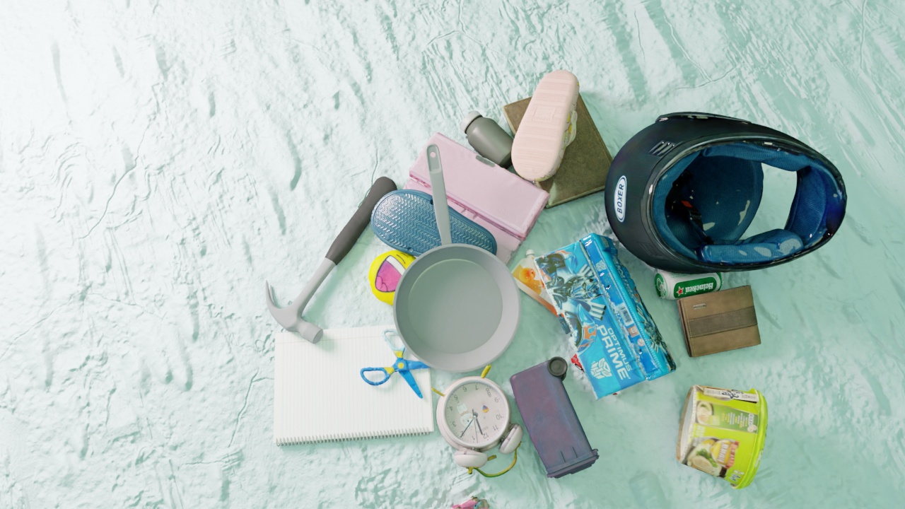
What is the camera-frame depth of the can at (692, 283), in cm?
106.3
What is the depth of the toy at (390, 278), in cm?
106.6
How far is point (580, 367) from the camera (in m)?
1.018
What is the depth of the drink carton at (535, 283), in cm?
107.3
